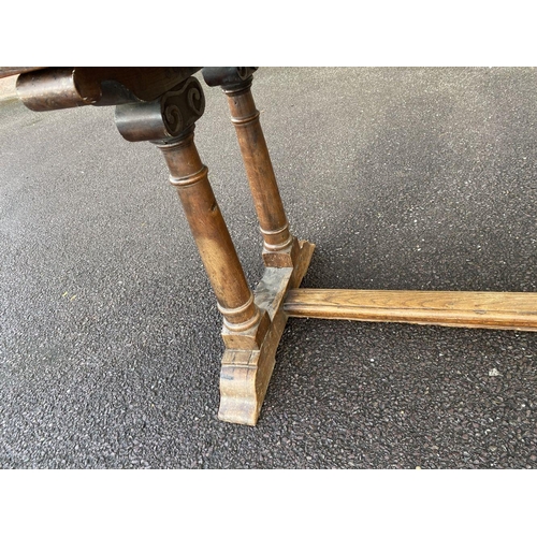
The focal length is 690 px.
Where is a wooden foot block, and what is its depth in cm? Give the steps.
Location: (261, 361)
Endpoints: (229, 421), (302, 241)
Size in the image = sqrt((302 - 229)^2 + (421 - 241)^2) = 194 px
Real size: about 47.3 cm
Depth = focal length * real size / size in the image = 690 * 47.3 / 194 = 168.2 cm
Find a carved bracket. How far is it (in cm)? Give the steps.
Location: (162, 114)
Endpoints: (119, 131), (204, 97)
Size in the image = sqrt((204 - 119)^2 + (131 - 97)^2) = 92 px
Real size: about 17.9 cm
Depth = focal length * real size / size in the image = 690 * 17.9 / 92 = 134.2 cm
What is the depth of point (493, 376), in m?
1.619
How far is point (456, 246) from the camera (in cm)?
202.0
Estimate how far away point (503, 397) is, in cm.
157.1
